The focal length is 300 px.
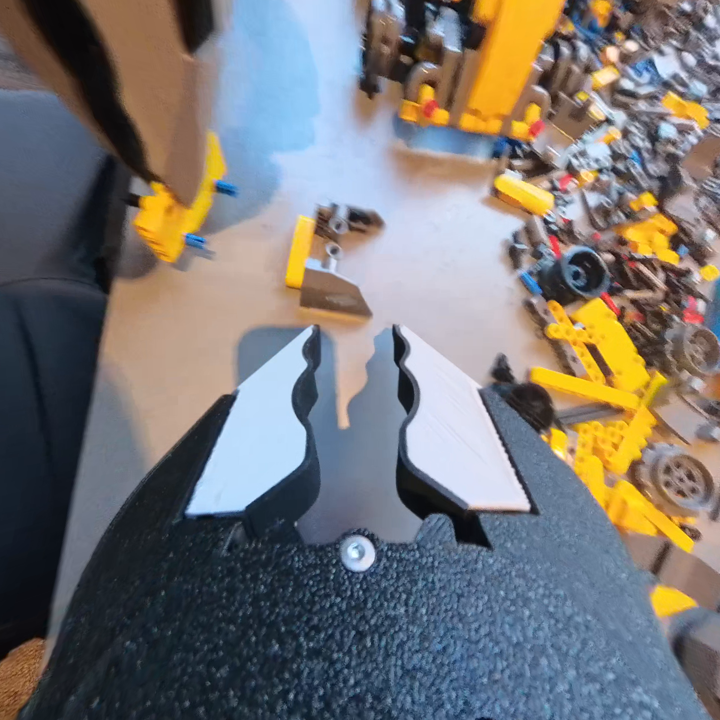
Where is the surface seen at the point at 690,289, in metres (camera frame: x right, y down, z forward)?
(0.221, -0.047, 0.202)

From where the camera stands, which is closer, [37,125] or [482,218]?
[482,218]

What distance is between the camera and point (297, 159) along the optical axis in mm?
171

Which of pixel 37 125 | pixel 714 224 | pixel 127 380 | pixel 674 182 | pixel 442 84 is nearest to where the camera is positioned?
pixel 127 380

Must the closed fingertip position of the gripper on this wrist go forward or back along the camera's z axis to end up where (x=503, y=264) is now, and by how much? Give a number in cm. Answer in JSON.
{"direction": "forward", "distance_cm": 3.3}

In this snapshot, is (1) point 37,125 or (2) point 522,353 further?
(1) point 37,125

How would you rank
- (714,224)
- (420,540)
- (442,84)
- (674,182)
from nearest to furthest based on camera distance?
(420,540) < (442,84) < (674,182) < (714,224)

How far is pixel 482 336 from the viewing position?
0.175m

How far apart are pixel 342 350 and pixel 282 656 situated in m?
0.126

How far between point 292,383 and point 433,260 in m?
0.122

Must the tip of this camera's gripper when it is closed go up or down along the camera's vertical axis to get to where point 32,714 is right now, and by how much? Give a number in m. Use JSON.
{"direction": "down", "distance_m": 0.060}

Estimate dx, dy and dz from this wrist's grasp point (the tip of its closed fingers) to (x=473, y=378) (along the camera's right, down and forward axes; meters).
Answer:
(0.064, 0.025, 0.017)

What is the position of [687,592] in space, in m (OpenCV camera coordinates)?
(0.173, 0.123, 0.159)

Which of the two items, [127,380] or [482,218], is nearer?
[127,380]

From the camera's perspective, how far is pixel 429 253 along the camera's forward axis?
17.7cm

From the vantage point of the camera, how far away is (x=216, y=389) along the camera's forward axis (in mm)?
143

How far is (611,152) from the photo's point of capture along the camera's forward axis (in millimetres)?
211

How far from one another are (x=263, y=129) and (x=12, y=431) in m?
0.257

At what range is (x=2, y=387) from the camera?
20.8cm

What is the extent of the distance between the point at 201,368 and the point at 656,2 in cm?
42.9

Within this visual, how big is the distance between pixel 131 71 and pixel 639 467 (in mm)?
273

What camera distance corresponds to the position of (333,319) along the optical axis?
160 millimetres

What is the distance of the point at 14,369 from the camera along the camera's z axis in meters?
0.214

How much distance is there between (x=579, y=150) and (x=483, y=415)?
227 mm

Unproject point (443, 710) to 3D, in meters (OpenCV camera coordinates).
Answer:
(0.010, 0.043, 0.037)

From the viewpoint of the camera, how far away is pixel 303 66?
181 mm

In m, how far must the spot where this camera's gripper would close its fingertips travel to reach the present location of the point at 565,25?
0.285
